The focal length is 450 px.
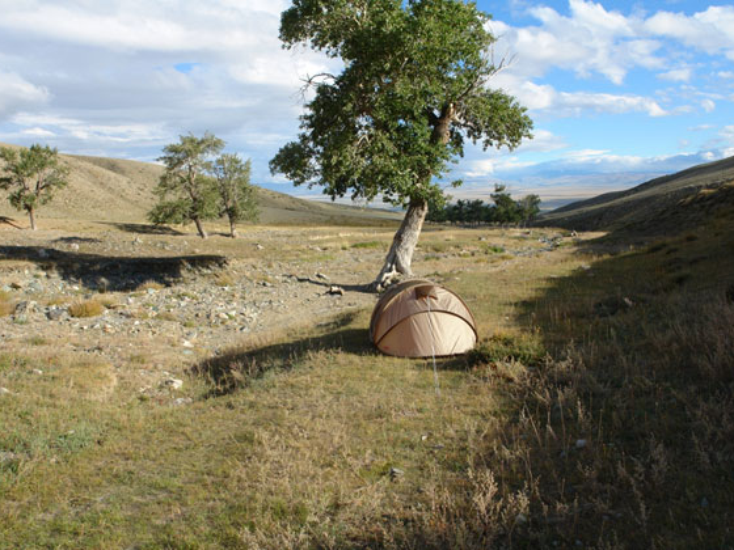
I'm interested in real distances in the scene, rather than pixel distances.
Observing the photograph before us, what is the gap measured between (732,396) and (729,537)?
3176 mm

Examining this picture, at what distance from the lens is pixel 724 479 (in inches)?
198

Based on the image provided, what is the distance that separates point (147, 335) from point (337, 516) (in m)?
11.5

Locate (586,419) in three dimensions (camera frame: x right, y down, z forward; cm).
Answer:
(331, 219, 673)

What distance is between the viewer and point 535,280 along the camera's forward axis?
19447 millimetres

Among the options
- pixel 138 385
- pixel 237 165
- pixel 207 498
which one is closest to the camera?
pixel 207 498

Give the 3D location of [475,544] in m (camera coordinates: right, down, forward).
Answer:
(1.12, 2.79, 4.64)

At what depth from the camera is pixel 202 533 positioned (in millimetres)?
5196

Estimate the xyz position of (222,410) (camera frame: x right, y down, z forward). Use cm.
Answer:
(-281, 264, 881)

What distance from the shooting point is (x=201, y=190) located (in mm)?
52216

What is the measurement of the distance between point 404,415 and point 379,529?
114 inches

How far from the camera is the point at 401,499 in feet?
18.2

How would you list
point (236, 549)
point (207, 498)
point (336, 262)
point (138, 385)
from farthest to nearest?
point (336, 262) → point (138, 385) → point (207, 498) → point (236, 549)

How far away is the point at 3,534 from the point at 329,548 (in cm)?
382

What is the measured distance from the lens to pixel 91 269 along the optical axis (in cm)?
2564

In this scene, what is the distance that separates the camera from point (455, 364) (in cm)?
1048

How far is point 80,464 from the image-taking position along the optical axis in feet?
22.7

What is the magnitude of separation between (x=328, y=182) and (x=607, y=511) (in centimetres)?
1648

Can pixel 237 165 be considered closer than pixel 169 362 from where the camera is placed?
No

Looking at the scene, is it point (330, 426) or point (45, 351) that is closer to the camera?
point (330, 426)

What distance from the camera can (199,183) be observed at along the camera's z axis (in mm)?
52565

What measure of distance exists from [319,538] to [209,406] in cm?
507

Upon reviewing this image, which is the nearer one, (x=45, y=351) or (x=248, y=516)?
(x=248, y=516)
